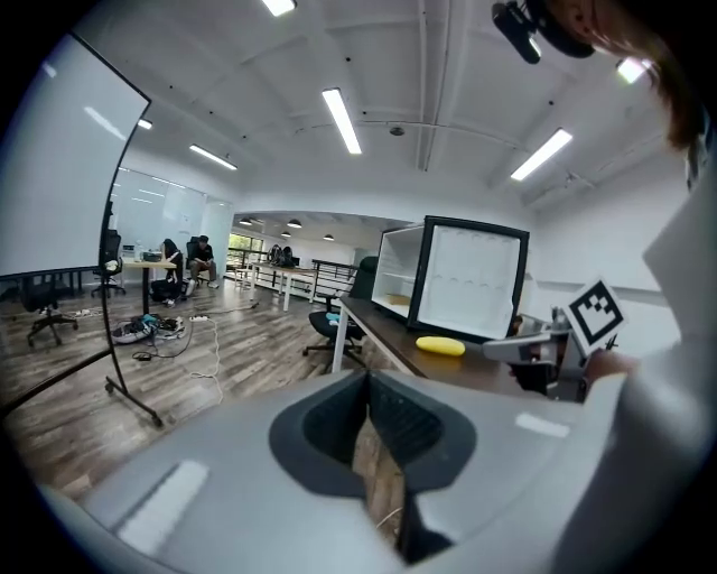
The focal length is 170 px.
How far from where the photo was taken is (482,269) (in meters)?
0.591

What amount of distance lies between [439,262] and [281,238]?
545.4 cm

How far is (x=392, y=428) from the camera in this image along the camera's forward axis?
79 mm

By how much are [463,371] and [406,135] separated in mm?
3932

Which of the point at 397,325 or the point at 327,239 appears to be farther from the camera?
the point at 327,239

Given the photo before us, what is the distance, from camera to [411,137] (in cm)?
261.6

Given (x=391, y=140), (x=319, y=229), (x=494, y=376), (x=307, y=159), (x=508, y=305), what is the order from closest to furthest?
(x=494, y=376) < (x=508, y=305) < (x=391, y=140) < (x=307, y=159) < (x=319, y=229)

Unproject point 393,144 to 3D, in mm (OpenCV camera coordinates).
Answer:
(673, -3036, 2936)

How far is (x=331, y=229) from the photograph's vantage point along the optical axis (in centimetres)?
486.8

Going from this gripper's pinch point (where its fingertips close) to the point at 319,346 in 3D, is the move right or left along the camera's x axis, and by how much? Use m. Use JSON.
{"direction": "left", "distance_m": 0.480}

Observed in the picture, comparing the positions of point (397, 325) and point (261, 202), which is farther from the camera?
point (261, 202)

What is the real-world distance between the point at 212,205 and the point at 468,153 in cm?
659.8

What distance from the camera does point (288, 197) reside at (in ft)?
13.104

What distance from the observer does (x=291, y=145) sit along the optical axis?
326.4cm

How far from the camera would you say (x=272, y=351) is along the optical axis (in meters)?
1.670

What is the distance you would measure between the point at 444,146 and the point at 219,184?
5870 millimetres

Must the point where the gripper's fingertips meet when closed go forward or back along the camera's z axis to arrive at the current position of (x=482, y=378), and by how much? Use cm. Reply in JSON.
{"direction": "forward", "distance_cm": 27.6}

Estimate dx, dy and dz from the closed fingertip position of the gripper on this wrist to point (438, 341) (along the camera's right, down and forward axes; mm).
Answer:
(256, 137, 430)

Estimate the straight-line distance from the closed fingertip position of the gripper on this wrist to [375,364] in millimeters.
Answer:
1887

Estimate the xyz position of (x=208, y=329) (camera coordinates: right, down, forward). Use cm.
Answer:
(-195.5, 54.6, 168.3)

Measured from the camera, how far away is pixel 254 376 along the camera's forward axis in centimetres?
122.0

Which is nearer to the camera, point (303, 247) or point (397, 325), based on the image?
point (397, 325)

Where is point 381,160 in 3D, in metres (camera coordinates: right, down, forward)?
(0.458, -2.986, 3.456)

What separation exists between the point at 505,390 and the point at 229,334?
2.482 m

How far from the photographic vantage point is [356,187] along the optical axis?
3.652 meters

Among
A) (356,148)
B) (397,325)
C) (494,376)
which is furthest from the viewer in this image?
(356,148)

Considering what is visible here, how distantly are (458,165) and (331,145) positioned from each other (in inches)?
116.12
